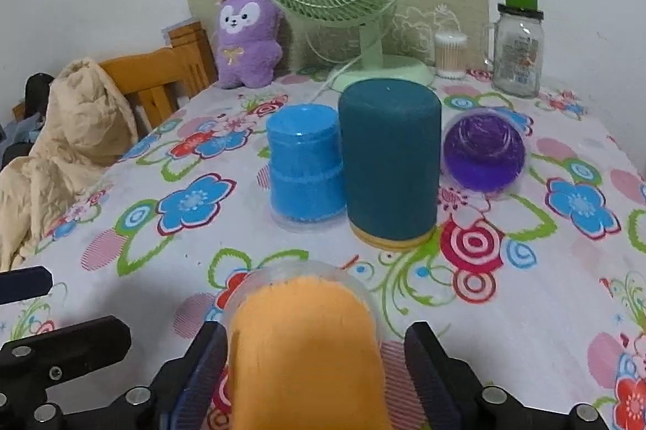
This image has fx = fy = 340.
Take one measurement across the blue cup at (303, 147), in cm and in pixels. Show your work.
True span ≈ 9.1 cm
Endpoints: (300, 104), (309, 222)
Apparent span = √((309 - 300)² + (222 - 104)²) = 118 px
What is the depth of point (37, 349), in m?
0.081
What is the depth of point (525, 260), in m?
0.210
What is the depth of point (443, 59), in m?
0.479
